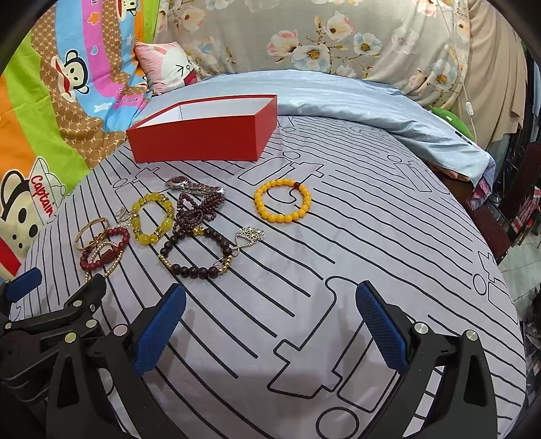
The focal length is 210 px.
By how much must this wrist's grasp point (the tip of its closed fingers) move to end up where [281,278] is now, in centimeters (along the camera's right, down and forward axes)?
(0.6, 0.1, 2.2)

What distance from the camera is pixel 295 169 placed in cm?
26.1

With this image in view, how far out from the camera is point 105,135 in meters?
0.405

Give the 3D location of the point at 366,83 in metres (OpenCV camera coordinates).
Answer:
(0.550, -0.841, 0.918)

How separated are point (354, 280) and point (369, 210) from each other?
0.088 metres

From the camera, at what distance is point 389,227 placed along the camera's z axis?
185mm

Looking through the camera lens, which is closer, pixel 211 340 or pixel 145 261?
pixel 211 340

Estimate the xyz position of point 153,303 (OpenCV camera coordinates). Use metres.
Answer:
(-0.090, 0.058, 0.134)

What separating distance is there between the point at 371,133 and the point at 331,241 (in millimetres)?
338

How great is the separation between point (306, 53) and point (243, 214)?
1195mm

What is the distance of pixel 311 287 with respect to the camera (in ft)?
0.481

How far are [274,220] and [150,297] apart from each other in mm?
128

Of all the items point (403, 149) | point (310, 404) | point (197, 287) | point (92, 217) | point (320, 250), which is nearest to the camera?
point (310, 404)

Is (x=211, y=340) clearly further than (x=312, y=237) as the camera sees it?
No

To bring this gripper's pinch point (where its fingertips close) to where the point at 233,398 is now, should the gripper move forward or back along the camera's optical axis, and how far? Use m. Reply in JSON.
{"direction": "back", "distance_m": 0.040}

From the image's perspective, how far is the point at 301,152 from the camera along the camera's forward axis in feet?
0.976

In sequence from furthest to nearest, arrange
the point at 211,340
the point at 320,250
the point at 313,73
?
1. the point at 313,73
2. the point at 320,250
3. the point at 211,340

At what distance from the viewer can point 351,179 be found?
9.64 inches

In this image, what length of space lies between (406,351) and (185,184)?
0.257m

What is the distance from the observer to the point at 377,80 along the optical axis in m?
0.894

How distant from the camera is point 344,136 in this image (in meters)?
0.355

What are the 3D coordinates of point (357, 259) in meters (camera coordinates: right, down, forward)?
(0.071, 0.027, 0.162)

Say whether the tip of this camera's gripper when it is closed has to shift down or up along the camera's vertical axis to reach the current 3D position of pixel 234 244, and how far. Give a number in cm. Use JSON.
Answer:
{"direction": "up", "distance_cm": 2.1}

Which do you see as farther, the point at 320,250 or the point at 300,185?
the point at 300,185

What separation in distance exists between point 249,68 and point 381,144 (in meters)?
1.048

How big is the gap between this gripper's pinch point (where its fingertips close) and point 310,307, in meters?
0.032

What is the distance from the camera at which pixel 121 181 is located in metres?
0.262
